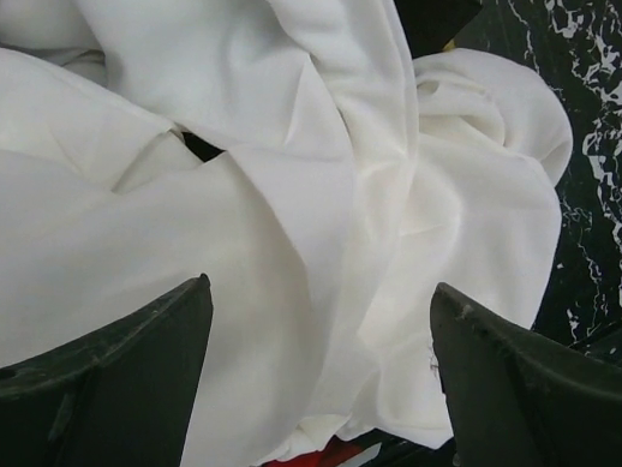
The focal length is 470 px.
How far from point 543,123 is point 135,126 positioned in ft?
0.58

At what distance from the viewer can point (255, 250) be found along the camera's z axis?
166 mm

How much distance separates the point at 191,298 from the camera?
0.424 feet

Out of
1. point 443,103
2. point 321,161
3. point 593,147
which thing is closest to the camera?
point 321,161

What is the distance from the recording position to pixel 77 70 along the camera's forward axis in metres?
0.18

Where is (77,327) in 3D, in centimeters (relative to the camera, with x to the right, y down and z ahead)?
(-7.4, 3.0, 15.0)

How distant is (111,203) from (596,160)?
46.1cm

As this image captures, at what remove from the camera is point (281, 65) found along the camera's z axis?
187 millimetres

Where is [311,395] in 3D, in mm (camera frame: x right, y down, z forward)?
(0, 60, 173)

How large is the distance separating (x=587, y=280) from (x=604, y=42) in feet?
0.77

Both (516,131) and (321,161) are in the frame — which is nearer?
(321,161)

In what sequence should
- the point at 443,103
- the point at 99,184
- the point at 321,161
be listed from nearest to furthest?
the point at 99,184
the point at 321,161
the point at 443,103

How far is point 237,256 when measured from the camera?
0.17 metres

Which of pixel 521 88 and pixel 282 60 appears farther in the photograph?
pixel 521 88

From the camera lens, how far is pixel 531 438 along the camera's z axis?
0.249 feet

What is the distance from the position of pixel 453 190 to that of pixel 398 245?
3.6cm

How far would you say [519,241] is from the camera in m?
0.21

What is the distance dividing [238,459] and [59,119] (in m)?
0.13

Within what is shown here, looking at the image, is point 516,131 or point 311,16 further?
point 516,131

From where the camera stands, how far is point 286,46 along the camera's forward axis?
0.611 ft

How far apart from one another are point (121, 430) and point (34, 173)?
9.1cm

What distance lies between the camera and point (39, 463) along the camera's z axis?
2.49 inches

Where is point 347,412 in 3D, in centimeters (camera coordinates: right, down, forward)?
(1.5, 7.4, 19.5)
